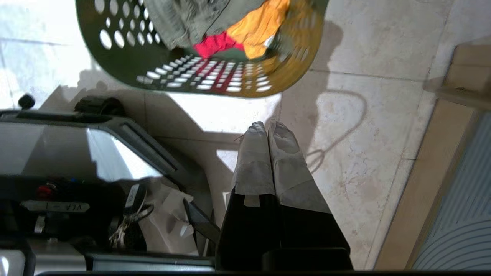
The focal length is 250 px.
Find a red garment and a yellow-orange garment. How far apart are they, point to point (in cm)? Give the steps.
Red garment: pixel (219, 42), depth ≈ 52.3 cm
Yellow-orange garment: pixel (251, 31), depth ≈ 47.3 cm
Offset in the image plane ≈ 6.7 cm
Depth offset = 52.3 - 47.3 = 5.0 cm
Total distance = √(offset in the image plane² + depth offset²) = √(6.7² + 5.0²) = 8.4 cm
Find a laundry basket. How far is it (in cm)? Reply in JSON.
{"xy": [130, 52], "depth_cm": 35.3}
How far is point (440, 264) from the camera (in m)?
0.546
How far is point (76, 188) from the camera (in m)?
0.419
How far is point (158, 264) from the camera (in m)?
0.257
